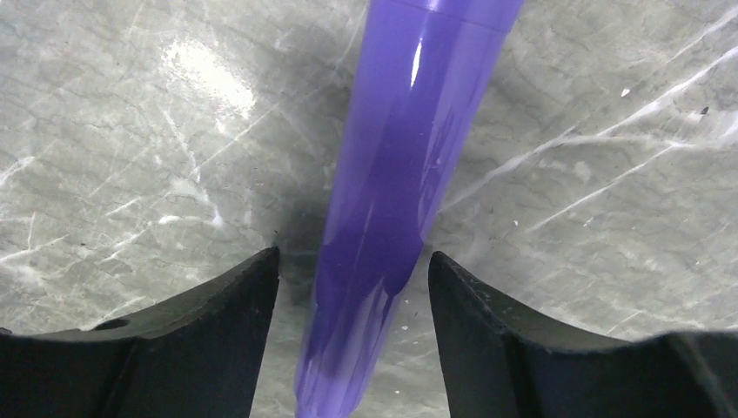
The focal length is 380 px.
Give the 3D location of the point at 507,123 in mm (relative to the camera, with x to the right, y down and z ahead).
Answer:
(49, -31, 130)

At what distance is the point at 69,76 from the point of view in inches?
4.67

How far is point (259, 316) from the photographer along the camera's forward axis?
122 mm

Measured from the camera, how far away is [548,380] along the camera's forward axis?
0.170 ft

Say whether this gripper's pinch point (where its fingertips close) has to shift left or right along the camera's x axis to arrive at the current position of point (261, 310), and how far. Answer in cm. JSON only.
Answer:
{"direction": "left", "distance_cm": 3.0}

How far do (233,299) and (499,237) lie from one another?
0.339 ft

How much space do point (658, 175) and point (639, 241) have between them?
0.097 ft

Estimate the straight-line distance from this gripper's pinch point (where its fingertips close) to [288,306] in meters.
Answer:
0.040

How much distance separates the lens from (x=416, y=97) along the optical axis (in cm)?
8.9

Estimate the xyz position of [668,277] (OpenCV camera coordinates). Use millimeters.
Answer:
(132, 29, 163)

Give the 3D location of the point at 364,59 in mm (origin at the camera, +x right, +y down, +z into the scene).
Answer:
(-1, -37, 92)

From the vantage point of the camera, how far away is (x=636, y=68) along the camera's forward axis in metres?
0.123

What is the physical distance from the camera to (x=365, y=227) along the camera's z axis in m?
0.108

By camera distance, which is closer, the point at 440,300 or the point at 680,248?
the point at 440,300

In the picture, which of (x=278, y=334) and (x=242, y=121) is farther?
(x=278, y=334)

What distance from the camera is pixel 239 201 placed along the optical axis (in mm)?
140

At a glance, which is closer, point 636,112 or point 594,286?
point 636,112

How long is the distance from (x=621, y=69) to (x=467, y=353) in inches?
4.18

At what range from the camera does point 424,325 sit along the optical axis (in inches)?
6.76

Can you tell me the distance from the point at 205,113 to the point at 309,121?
3.5cm

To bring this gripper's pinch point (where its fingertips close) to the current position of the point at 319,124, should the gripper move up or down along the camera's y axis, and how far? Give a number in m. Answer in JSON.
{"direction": "up", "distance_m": 0.047}

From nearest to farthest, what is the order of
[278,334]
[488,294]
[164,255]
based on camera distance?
[488,294], [164,255], [278,334]

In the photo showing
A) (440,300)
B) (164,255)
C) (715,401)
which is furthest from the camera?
(164,255)

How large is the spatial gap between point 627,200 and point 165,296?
0.193 meters

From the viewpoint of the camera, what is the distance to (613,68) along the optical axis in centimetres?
12.3

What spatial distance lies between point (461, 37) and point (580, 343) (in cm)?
6.6

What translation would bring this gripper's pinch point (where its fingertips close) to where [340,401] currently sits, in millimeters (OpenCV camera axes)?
(-5, 60, 4)
